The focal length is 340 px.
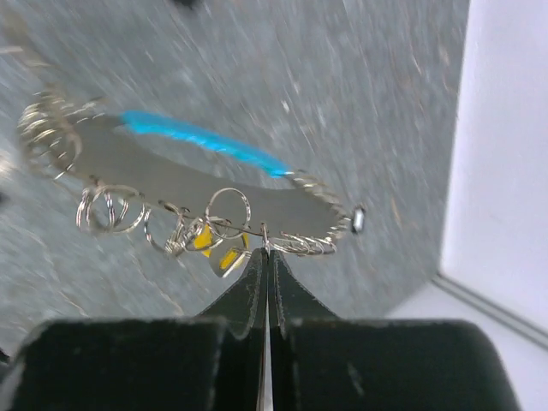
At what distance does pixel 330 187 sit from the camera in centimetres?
47.3

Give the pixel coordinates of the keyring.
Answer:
(188, 175)

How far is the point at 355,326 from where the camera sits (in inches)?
1.32

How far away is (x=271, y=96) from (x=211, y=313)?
1.073 feet

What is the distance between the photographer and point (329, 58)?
15.53 inches

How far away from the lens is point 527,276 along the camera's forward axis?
2.070 feet

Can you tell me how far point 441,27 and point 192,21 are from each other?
0.378 m

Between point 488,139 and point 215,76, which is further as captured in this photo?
point 488,139

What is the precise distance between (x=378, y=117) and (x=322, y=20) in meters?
0.163

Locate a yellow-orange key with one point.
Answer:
(214, 248)

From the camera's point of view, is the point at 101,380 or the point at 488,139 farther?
the point at 488,139

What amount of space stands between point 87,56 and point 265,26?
0.170m

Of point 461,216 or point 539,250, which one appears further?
point 461,216

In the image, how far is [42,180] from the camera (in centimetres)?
28.0

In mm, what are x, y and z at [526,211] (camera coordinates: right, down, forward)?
(447, 10, 583)

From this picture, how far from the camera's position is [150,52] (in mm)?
291

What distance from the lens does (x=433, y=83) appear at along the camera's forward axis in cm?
51.6

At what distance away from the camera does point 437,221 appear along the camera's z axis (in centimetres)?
68.0

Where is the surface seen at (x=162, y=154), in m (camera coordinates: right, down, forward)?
(-0.108, -0.051, 0.328)
